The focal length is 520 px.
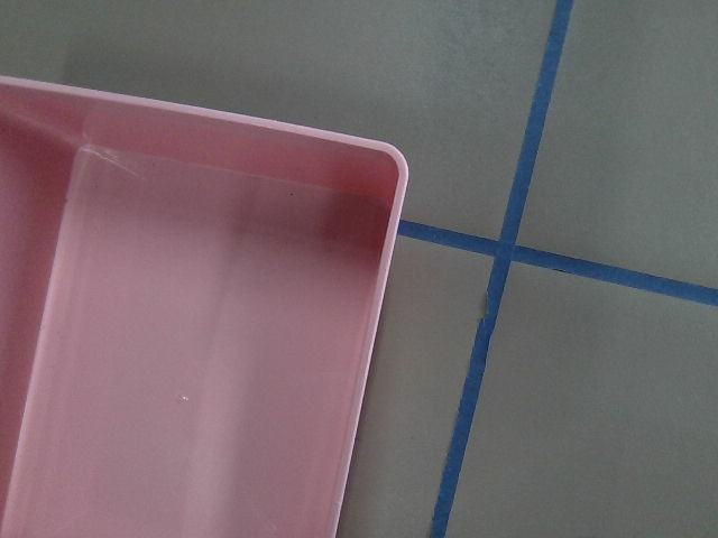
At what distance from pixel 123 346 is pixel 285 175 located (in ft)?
0.524

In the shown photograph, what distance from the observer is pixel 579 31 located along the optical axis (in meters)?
0.325

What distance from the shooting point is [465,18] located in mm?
333

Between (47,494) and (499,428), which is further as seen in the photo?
(47,494)

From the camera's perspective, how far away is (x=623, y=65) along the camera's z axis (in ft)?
1.057

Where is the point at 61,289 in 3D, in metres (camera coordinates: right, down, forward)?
(-0.205, 0.015, 0.354)

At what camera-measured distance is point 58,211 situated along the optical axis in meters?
0.351

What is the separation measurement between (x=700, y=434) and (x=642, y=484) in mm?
46

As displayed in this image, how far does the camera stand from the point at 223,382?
342mm

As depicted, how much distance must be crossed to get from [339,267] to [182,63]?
17.7 centimetres

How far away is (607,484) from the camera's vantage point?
0.318 meters

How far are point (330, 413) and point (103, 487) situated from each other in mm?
164

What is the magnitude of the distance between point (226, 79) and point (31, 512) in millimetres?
325

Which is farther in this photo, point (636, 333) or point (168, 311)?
point (168, 311)

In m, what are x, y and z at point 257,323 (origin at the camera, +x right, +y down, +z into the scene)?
(-0.067, 0.037, 0.340)

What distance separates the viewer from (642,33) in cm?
32.1

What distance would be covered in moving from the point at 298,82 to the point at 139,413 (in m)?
0.245

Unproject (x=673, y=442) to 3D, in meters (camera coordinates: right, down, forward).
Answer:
(0.190, 0.106, 0.314)

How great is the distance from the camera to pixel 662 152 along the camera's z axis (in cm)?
31.8

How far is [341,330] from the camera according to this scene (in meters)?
0.334
